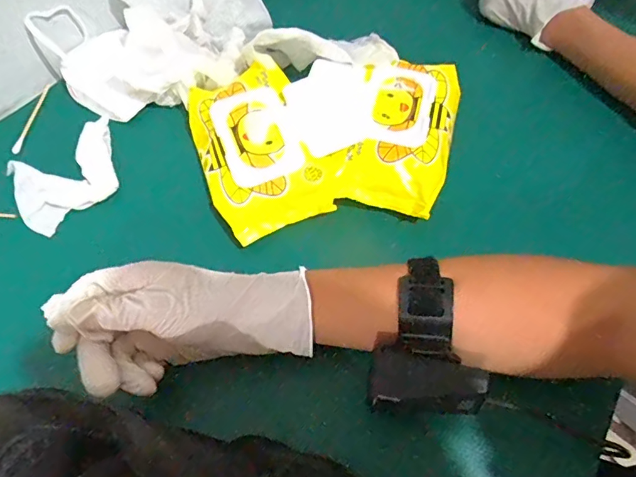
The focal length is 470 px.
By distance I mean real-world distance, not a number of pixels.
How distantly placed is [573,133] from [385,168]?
0.305 m

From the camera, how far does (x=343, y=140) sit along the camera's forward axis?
41.4 cm

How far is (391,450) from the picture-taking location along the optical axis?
13.24 inches

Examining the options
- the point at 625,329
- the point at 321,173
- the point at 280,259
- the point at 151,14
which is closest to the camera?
the point at 625,329

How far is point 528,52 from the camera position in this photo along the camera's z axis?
0.551 m

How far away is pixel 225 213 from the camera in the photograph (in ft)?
1.309

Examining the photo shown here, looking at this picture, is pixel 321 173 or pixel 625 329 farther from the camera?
pixel 321 173

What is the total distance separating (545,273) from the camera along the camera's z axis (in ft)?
1.019

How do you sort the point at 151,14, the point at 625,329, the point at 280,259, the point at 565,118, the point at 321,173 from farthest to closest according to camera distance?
the point at 565,118 > the point at 151,14 > the point at 280,259 > the point at 321,173 > the point at 625,329

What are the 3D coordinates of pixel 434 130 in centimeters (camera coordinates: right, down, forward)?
(10.5, -9.7, 42.0)

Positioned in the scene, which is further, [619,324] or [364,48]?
[364,48]

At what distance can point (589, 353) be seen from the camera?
29.8 centimetres

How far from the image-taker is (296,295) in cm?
31.5

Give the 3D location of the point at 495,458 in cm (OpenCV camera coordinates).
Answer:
(12.3, 15.3, 32.6)

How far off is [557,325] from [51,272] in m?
0.407

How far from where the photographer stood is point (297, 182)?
15.64 inches

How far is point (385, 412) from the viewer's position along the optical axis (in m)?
0.339

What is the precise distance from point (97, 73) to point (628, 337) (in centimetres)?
50.9

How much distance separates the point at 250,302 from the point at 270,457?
11.4 cm

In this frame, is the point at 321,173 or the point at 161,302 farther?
the point at 321,173

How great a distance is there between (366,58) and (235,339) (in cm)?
30.3

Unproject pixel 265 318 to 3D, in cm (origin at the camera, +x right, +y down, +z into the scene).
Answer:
(-3.5, 5.3, 31.2)

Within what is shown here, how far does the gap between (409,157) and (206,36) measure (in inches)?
10.63
